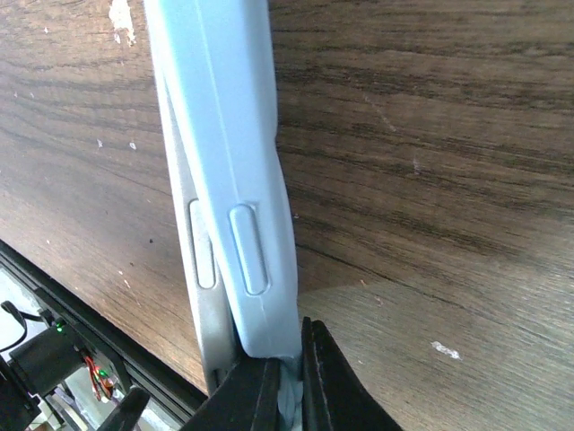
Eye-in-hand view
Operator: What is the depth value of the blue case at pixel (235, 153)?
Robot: Approximately 5.3 cm.
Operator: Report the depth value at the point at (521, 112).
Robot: Approximately 7.3 cm.
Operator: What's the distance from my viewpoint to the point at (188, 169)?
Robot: Approximately 6.1 cm.
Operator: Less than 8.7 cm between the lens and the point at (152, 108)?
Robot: Nope.
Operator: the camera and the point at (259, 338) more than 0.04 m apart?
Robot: Yep.
